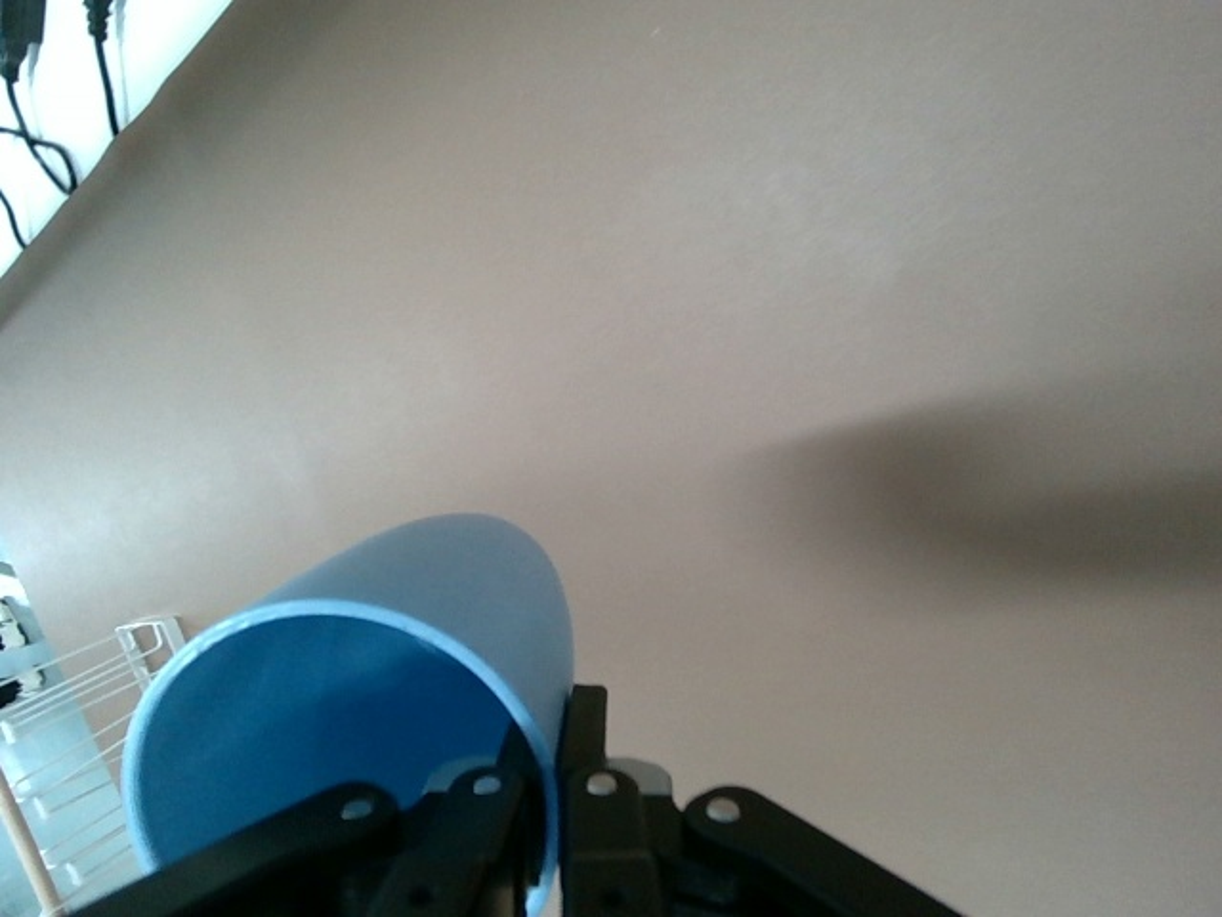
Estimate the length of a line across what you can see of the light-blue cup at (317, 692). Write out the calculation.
True size ≈ 7.0 cm
Opposite edges: (160, 674), (560, 720)
Size in the image = √((560 - 160)² + (720 - 674)²) = 403 px
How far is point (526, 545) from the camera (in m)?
0.183
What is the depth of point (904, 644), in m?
0.348
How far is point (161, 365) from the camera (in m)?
0.659
